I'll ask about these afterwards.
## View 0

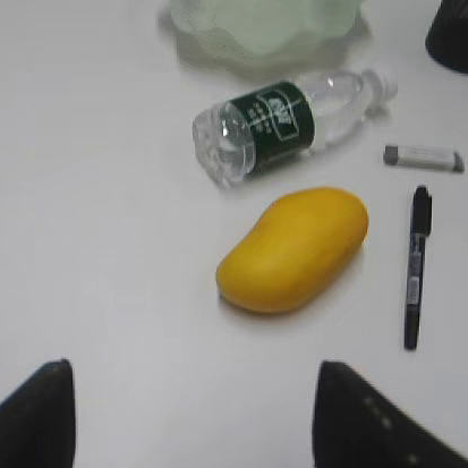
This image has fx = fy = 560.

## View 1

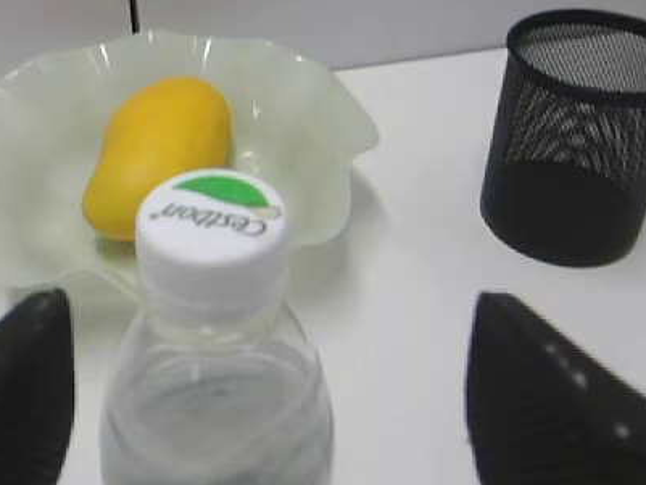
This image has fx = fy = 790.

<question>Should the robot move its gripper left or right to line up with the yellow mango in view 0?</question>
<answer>right</answer>
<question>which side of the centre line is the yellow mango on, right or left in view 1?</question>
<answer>left</answer>
